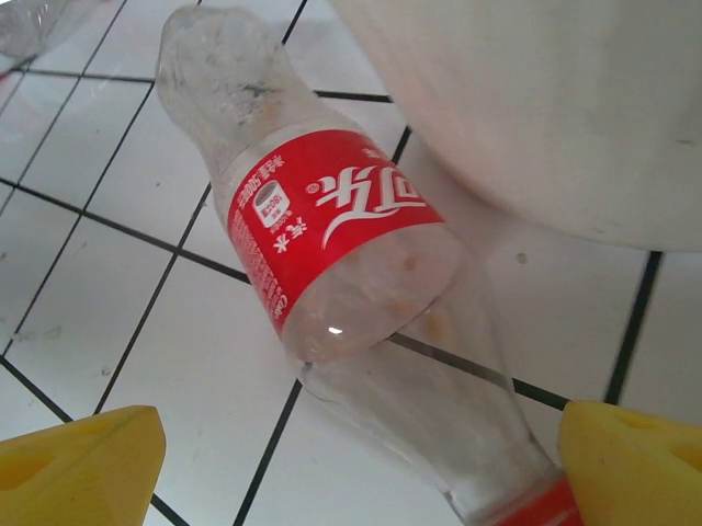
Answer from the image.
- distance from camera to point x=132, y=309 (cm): 22.4
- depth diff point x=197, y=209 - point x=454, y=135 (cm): 10.7
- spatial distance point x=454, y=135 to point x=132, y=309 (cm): 18.6
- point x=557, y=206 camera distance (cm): 12.5
